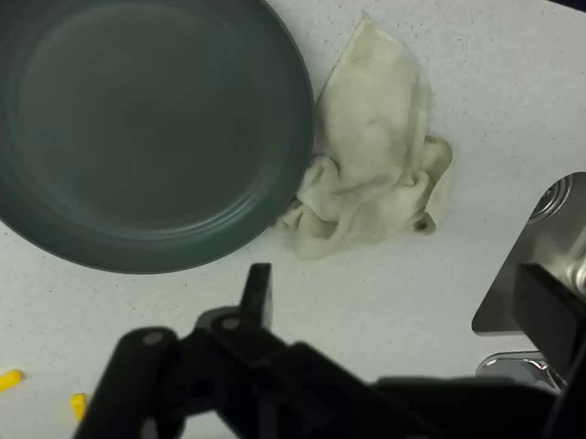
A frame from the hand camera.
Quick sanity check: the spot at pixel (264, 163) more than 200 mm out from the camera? Yes.
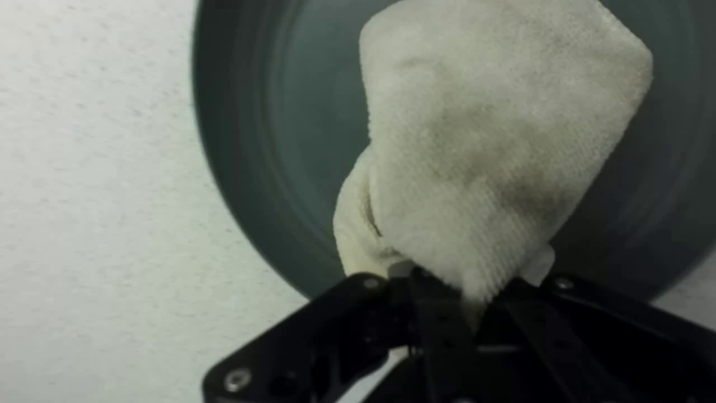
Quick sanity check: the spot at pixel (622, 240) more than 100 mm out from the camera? Yes.
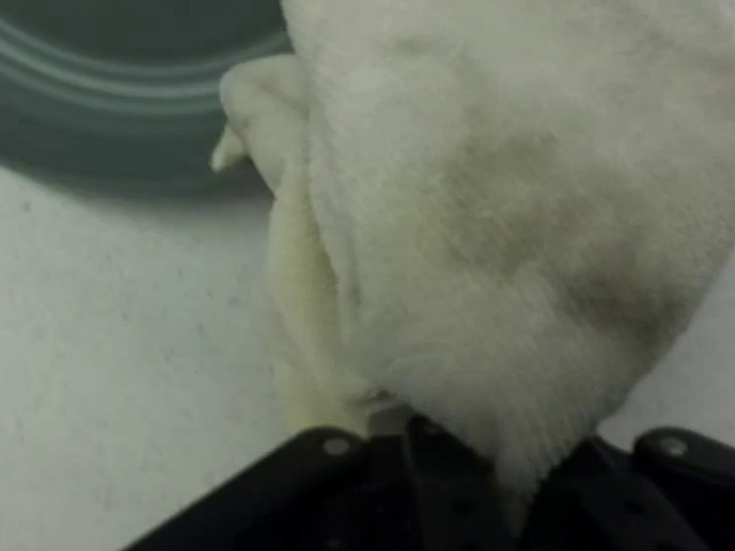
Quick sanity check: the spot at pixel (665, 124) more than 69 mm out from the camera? Yes.
